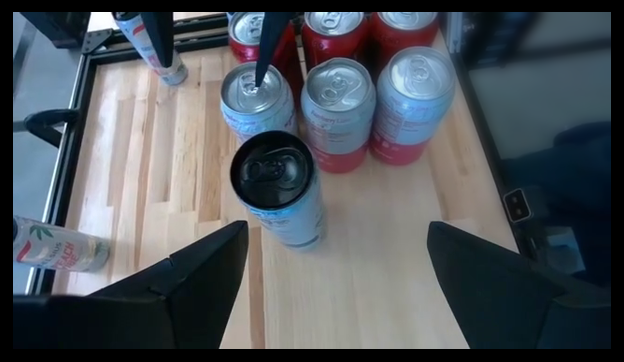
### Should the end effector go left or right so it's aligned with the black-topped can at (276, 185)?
Left

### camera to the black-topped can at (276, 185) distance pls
Around 185 mm

